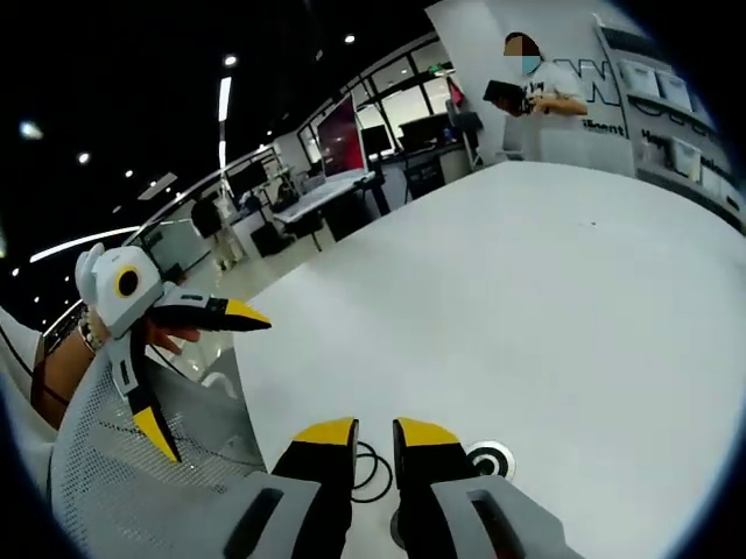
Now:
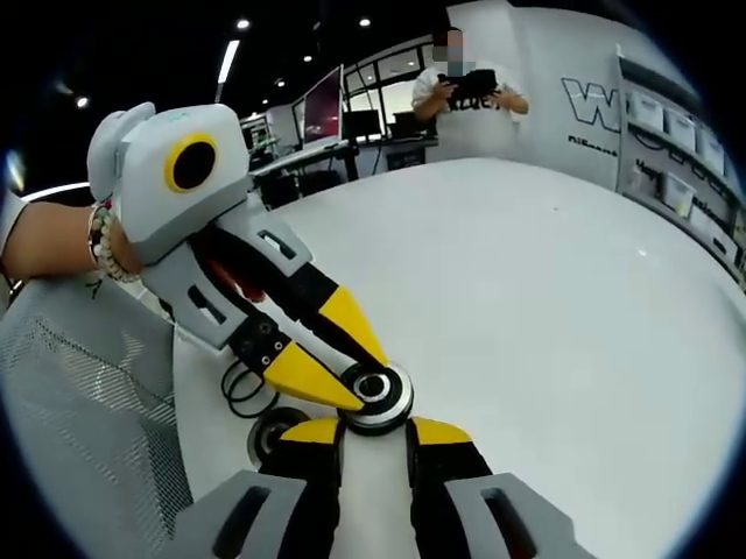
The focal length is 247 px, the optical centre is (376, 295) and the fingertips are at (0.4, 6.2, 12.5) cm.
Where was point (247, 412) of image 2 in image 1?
[366, 497]
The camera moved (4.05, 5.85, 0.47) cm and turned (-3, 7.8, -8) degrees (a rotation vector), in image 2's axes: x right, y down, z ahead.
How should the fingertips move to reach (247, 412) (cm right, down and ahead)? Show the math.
Same point in image 1: (366, 497)
Lens distortion: too large to triangulate
Depth by eye: about 13.5 cm
Right of the camera: about -8.5 cm
Down from the camera: about 7.8 cm
From the fingertips = (right, down, depth) - fingertips = (-8.5, 7.8, 13.5) - (0.4, 6.2, 12.5) = (-8.9, 1.6, 1.0) cm
Between the fingers? no
